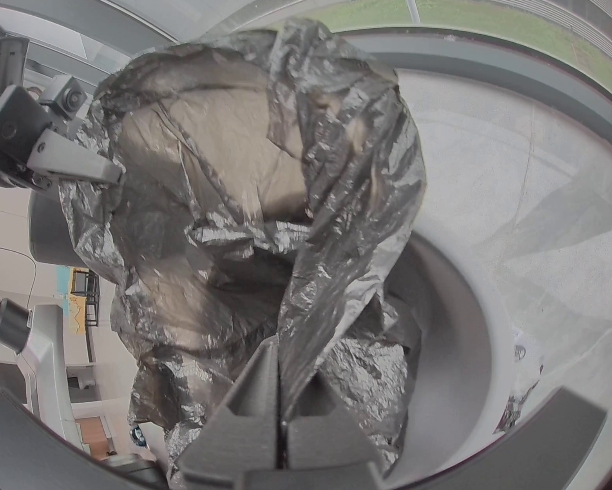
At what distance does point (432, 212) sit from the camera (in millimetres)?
318

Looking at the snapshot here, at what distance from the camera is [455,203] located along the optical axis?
0.298 meters

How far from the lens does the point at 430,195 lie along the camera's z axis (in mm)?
319

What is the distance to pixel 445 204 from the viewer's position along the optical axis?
30.6 centimetres

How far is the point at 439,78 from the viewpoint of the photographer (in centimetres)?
28.8

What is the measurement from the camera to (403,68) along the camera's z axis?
1.074ft

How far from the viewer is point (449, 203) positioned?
11.90 inches

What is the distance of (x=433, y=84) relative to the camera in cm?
29.6
